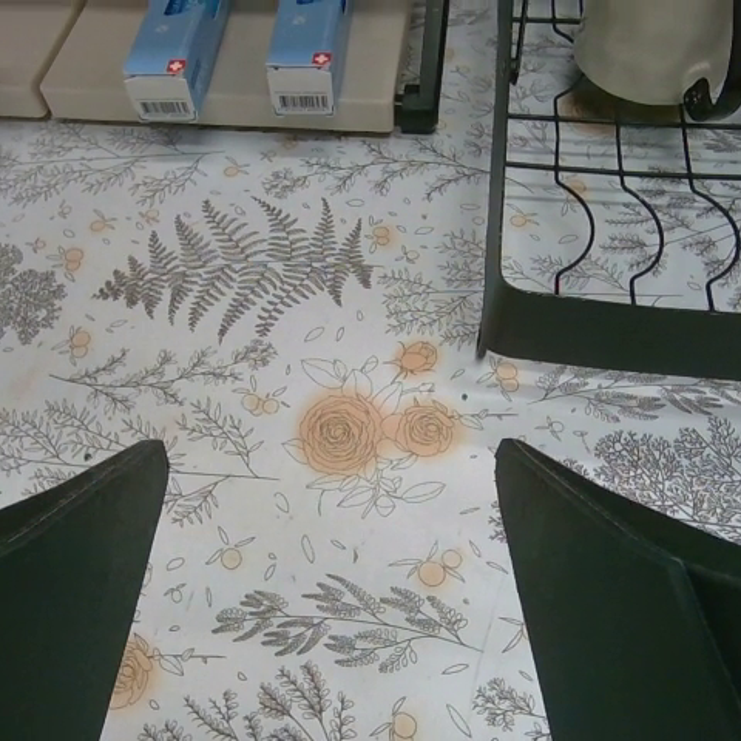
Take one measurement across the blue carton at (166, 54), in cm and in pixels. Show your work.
Actual size ≈ 4.7 cm
Edge pixels: (134, 46), (213, 67)
Size in the image = √((213 − 134)² + (67 − 46)²) = 82 px
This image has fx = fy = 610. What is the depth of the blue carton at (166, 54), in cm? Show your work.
Depth = focal length × actual size ÷ size in the image = 610 × 4.7 ÷ 82 = 35.0 cm
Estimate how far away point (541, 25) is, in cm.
41.4
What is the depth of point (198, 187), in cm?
37.4
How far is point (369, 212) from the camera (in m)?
0.356
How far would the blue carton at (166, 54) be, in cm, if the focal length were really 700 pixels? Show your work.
Depth = focal length × actual size ÷ size in the image = 700 × 4.7 ÷ 82 = 40.1 cm
